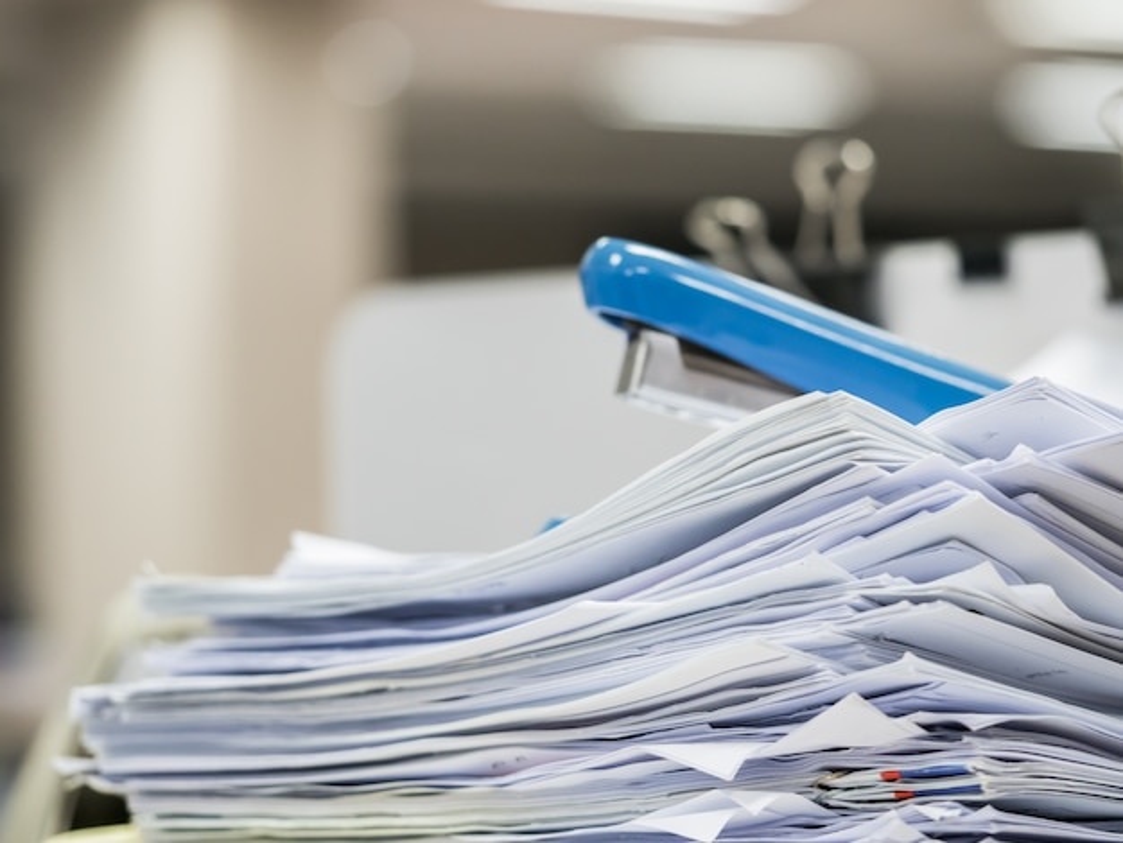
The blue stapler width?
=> ~34mm
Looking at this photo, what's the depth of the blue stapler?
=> ~584mm
